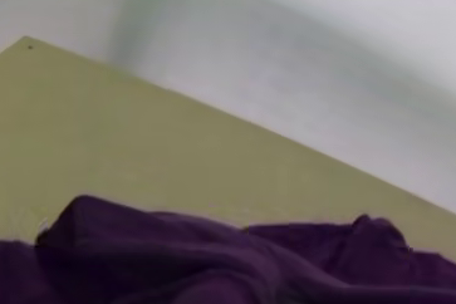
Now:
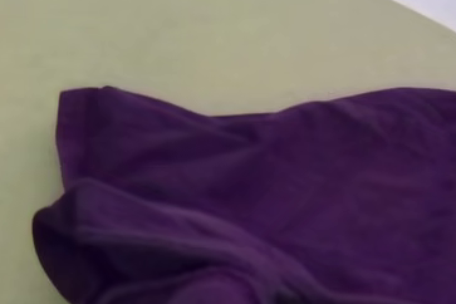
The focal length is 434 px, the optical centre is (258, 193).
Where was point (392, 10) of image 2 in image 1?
[269, 144]
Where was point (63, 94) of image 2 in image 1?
out of view
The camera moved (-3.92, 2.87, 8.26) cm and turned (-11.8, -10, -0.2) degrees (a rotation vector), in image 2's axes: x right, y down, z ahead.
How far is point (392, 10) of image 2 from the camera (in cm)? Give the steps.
Match in image 1: (269, 144)
Lens distortion: too large to triangulate
Estimated depth ≈ 42.5 cm
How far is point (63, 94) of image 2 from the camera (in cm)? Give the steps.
Match in image 1: out of view, so can't triangulate
Estimated depth ≈ 20.4 cm
